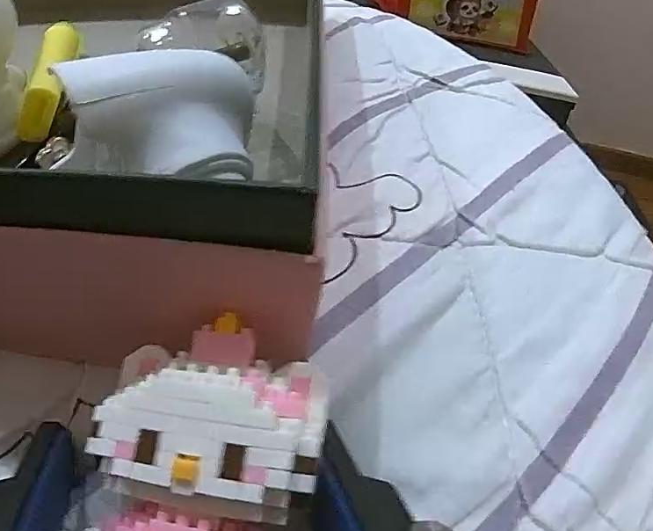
How far away from the viewer does the spot at x=60, y=374 sit?
(1) 5 inches
(2) 10 inches
1
Let me check the distance from the spot at x=356, y=334 to the spot at x=526, y=77.
(1) 40 inches
(2) 83 inches
1
Identify whichever of the spot at x=526, y=77 and the spot at x=88, y=321 lies farther from the camera.
(1) the spot at x=88, y=321
(2) the spot at x=526, y=77
2
Looking from the camera, how much further away is the spot at x=299, y=20 than the spot at x=412, y=213?
(1) 2 inches
(2) 3 inches
2
Along the viewing direction, how far away is the spot at x=274, y=147?
(1) 4 inches
(2) 7 inches
2
How much distance separates the camera from the spot at x=356, y=334?
(1) 5 inches
(2) 3 inches
(3) 11 inches
1
